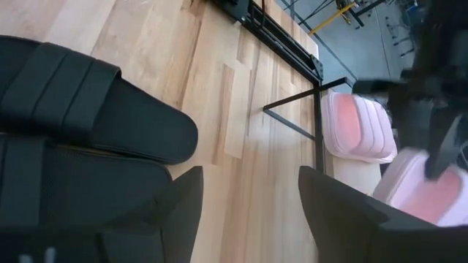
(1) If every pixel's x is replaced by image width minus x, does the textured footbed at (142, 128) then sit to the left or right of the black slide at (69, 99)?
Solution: left
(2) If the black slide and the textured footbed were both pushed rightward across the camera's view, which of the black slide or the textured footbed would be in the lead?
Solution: the textured footbed
